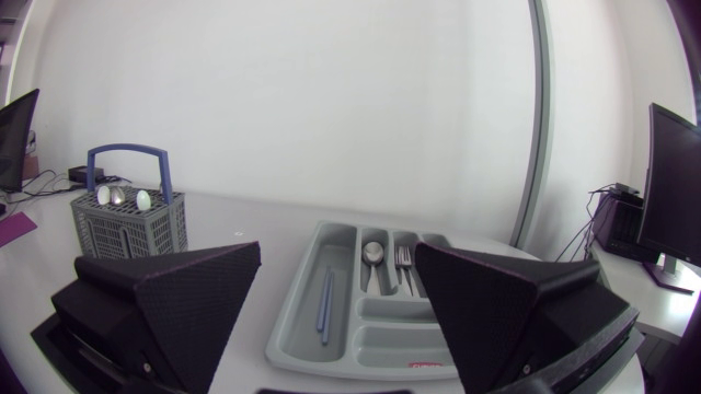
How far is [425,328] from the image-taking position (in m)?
0.250

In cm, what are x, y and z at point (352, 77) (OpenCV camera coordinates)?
(3.7, -34.0, 73.9)

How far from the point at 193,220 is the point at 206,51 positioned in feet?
1.996

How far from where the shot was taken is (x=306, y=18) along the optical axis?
0.696 metres

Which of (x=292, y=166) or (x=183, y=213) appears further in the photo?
(x=292, y=166)

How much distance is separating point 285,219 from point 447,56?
29.27 inches

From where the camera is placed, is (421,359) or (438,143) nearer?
(421,359)

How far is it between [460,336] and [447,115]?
2.658 ft

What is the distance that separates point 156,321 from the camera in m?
0.039

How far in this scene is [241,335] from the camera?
0.255 meters

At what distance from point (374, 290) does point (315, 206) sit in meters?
0.479

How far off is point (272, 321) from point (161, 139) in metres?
0.876

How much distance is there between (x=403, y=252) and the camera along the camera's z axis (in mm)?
505

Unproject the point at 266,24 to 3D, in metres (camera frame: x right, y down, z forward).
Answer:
(-0.253, -0.550, 0.702)

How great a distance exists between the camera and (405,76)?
0.732m

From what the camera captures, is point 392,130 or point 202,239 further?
point 392,130

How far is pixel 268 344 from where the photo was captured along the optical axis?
0.216 meters

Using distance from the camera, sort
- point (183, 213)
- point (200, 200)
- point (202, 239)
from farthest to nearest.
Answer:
point (200, 200)
point (202, 239)
point (183, 213)

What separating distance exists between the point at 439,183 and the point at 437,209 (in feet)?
0.309

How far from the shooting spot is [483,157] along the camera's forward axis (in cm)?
77.9

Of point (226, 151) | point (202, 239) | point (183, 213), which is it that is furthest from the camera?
point (226, 151)

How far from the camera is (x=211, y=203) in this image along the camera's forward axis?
0.732 m

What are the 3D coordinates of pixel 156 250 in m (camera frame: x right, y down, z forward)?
(-0.280, 0.100, 0.293)
